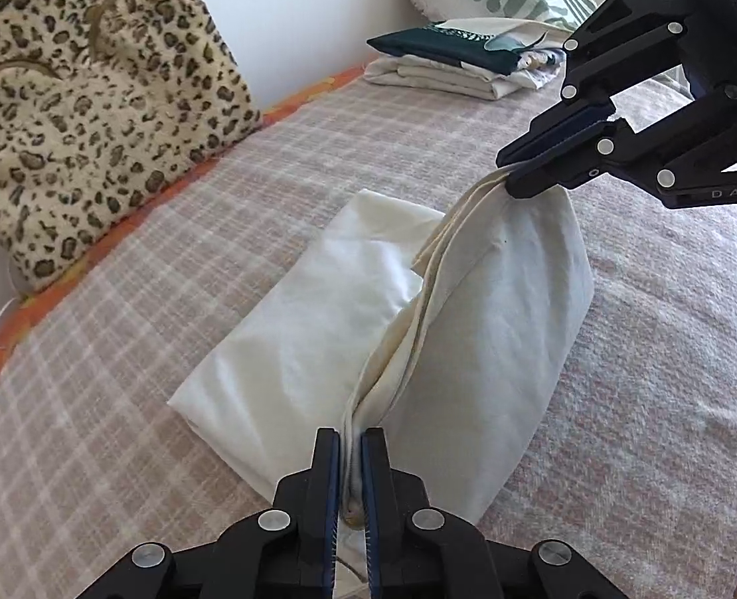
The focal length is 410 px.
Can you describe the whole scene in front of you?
Two black grippers are holding a cream cloth that is being folded on a bed with a checked cover. A leopard-print cushion or fabric lies on the left, and a stack of folded cloths sits at the back. A pale wall is visible behind the bed.
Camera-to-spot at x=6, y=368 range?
~28.5 centimeters.
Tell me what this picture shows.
It shows two black robot grippers folding a cream cloth on a bed with a checked cover.
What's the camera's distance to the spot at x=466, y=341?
~14.9 centimeters.
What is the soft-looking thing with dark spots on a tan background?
A leopard-print cushion or fabric
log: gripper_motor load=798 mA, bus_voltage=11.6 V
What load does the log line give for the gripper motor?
798 mA
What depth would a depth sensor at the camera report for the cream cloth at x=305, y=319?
~24.2 centimeters.
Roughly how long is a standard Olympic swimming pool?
50 metres
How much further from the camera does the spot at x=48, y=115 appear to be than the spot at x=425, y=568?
~25.0 centimeters.
